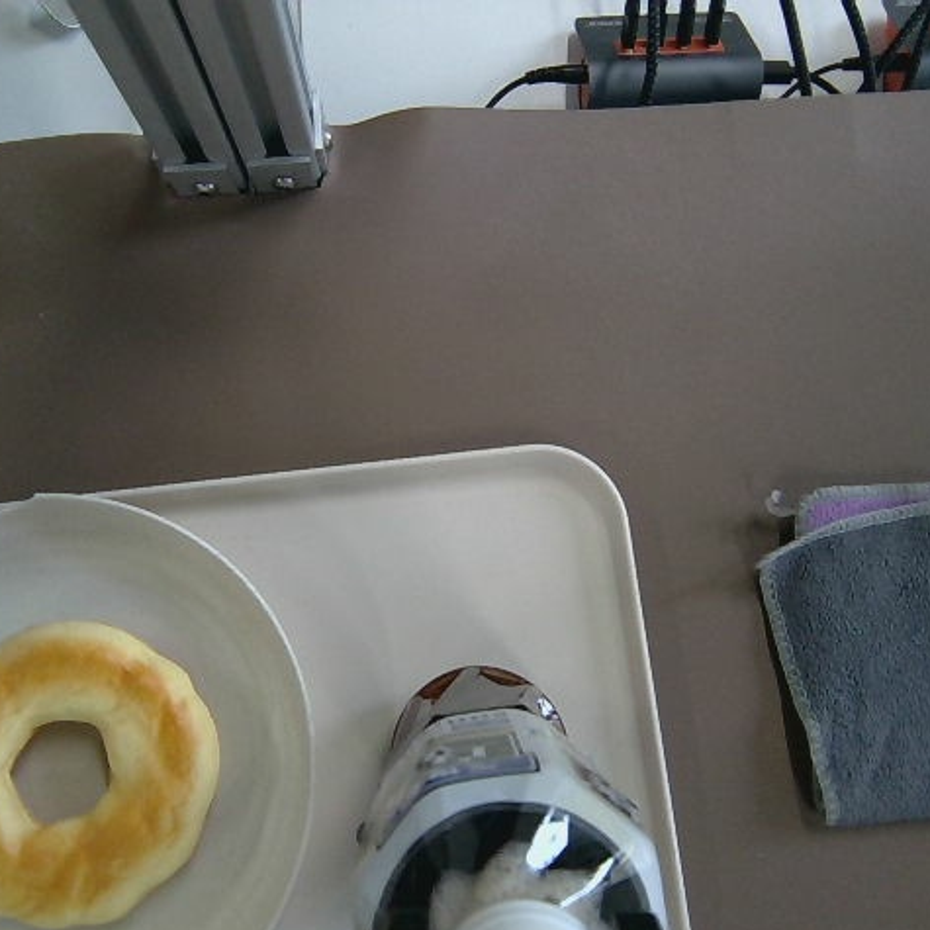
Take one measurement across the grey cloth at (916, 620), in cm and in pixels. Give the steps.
Actual span: about 12.6 cm
Opposite edges: (909, 484), (927, 818)
Span in the image = sqrt((927 - 909)^2 + (818 - 484)^2) = 334 px
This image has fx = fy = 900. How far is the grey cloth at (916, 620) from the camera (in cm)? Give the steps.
Distance = focal length * actual span / span in the image = 900 * 12.6 / 334 = 34.0 cm
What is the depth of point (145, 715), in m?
0.319
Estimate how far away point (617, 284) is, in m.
0.383
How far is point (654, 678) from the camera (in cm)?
35.5
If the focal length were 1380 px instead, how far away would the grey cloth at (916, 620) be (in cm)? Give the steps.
Distance = focal length * actual span / span in the image = 1380 * 12.6 / 334 = 52.1 cm
